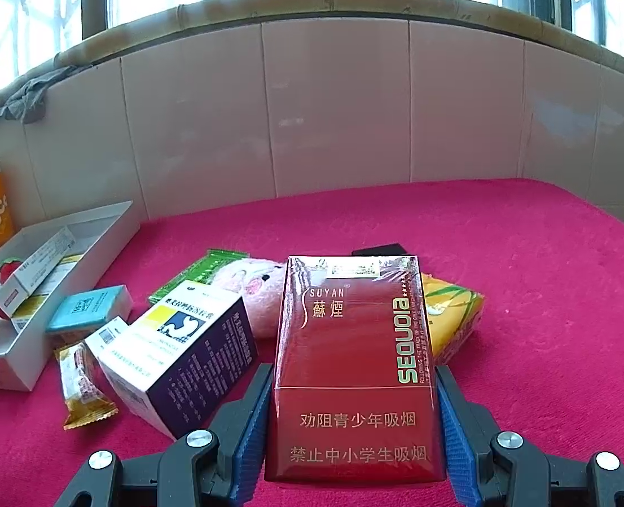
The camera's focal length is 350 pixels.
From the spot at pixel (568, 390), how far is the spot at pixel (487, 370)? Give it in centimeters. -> About 6 cm
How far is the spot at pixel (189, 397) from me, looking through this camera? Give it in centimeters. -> About 16 cm
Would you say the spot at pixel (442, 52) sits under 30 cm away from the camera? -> No
